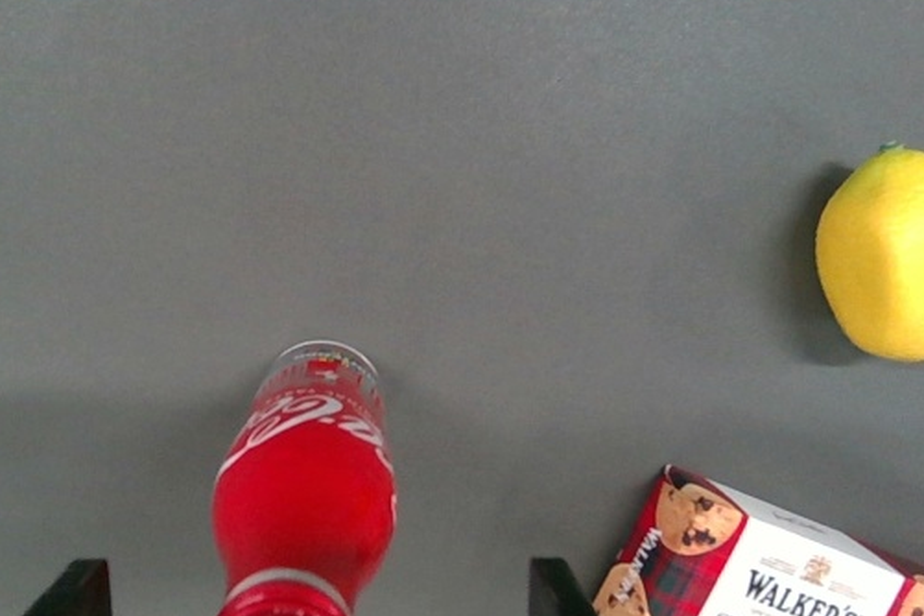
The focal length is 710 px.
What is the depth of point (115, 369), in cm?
29.9
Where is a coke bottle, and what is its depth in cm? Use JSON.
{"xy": [305, 502], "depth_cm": 17.0}
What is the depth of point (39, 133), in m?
0.280
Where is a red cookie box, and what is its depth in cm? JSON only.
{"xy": [760, 592], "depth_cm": 28.5}
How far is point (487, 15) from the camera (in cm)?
27.8
